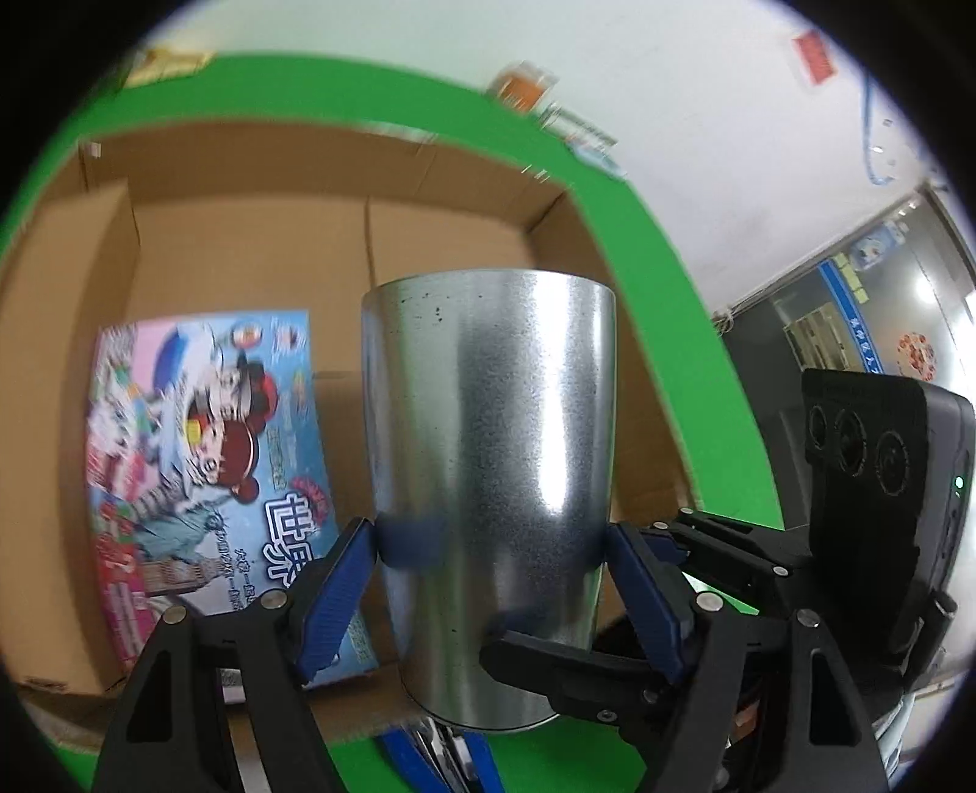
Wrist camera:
Prompt: Relative to the shiny metal cup near [489, 373], tell me if the cardboard box near [313, 188] is right or left in the image.
(1) right
(2) left
Response: 2

Prompt: Within the camera frame, is the colourful cartoon-printed pack near [205, 472] situated up or down from the cardboard box near [313, 188]?
(1) down
(2) up
Response: 1

Prompt: Someone wants to drag the colourful cartoon-printed pack near [205, 472] to the shiny metal cup near [489, 373]. Do they drag it right or left in the picture?
(1) left
(2) right
Response: 2

Prompt: Which way does the cardboard box near [313, 188] need to move relative to the camera to reach the shiny metal cup near [489, 373], farther or closer?
(1) farther
(2) closer
Response: 2

Prompt: If the shiny metal cup near [489, 373] were slid to the cardboard box near [313, 188], which way would it move in the image, down or up?
(1) down
(2) up
Response: 2

